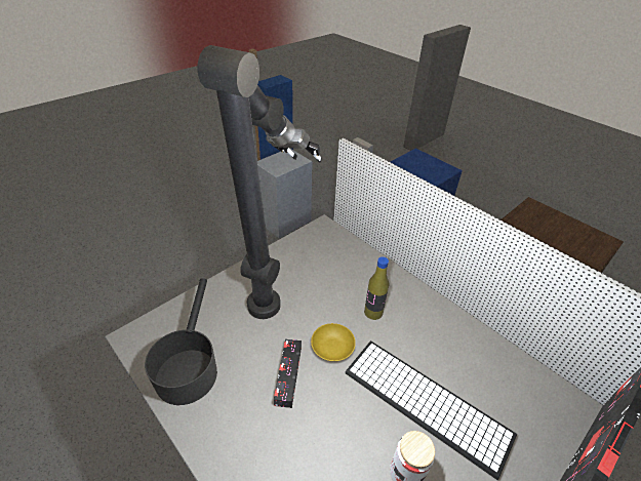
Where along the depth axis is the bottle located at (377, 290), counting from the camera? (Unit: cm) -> 119.4 cm
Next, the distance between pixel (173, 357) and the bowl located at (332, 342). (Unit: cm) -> 45.4 cm
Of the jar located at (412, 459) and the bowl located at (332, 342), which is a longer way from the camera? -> the bowl
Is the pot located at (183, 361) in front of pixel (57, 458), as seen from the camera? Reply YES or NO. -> YES
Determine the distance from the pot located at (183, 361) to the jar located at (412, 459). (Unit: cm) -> 66.1 cm
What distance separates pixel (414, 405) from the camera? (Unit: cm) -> 106.6 cm
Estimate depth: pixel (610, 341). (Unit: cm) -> 107.5 cm
